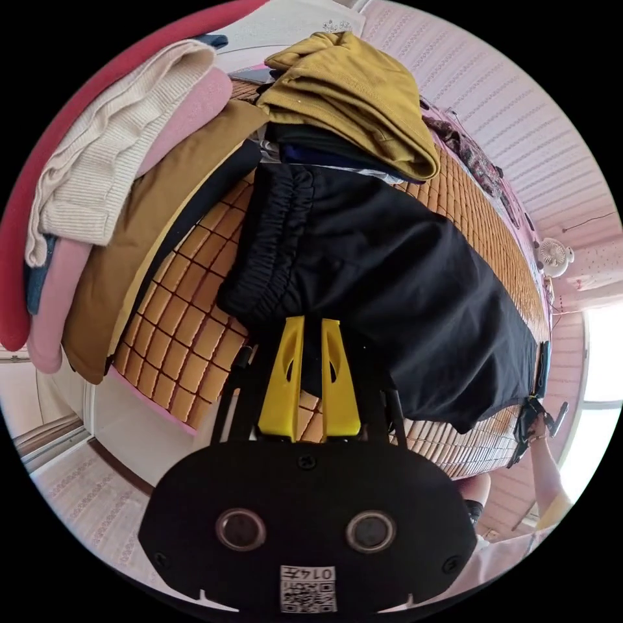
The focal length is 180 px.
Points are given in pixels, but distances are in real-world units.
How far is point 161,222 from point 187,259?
0.057 metres

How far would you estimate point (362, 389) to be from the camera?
2.94 inches

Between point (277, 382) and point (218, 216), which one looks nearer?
point (277, 382)

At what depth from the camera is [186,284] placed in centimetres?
16.2

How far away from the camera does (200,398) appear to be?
157 mm

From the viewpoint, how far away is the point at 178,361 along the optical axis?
15.4 centimetres

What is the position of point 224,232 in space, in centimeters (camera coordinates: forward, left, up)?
(17.4, 9.8, 9.4)

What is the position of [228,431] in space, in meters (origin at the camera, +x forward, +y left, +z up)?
(0.057, 0.033, -0.044)

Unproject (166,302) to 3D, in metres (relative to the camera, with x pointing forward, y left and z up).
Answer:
(0.155, 0.156, 0.016)

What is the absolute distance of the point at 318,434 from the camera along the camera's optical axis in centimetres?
17.7

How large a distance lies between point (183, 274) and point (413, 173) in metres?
0.304

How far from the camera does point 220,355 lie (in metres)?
0.166

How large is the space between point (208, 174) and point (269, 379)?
182mm

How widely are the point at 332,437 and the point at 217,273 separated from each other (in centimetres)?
17.8

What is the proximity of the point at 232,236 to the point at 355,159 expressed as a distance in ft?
0.585

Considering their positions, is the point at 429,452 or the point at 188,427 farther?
the point at 429,452

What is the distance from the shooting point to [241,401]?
0.222 ft

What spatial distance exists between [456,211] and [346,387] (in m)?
0.446

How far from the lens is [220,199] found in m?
0.174

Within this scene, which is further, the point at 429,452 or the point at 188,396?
the point at 429,452

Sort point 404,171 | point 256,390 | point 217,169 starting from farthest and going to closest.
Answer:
point 404,171, point 217,169, point 256,390

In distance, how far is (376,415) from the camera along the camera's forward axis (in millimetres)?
64

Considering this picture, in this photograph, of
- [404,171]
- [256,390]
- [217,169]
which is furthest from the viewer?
[404,171]
